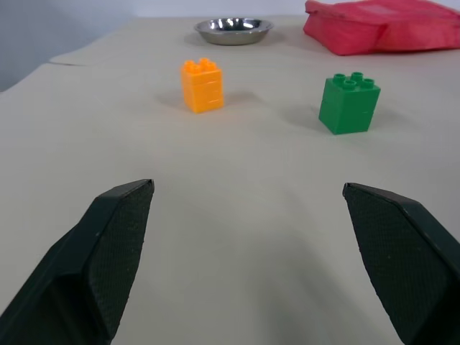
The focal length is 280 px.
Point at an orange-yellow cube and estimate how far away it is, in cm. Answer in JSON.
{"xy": [201, 85], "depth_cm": 26.7}
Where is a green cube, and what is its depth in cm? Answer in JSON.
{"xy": [349, 103], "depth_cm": 22.2}
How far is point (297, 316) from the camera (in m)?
0.113
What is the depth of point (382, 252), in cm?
7.7
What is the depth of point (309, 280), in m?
0.125
